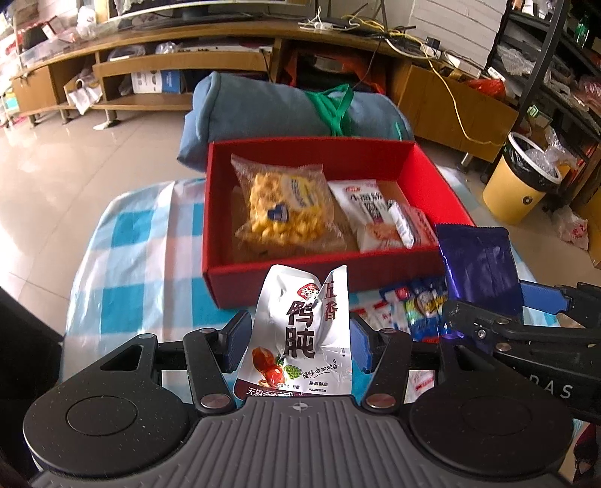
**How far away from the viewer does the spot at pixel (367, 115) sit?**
42.9 cm

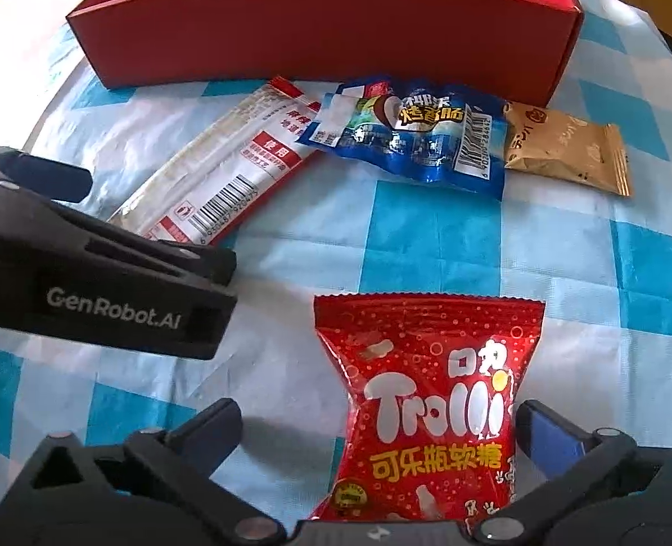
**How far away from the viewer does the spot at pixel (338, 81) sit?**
21.9 cm

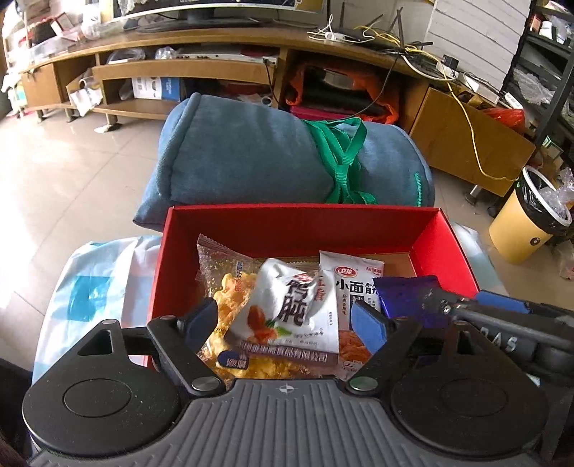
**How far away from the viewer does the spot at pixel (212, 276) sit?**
18.8 cm

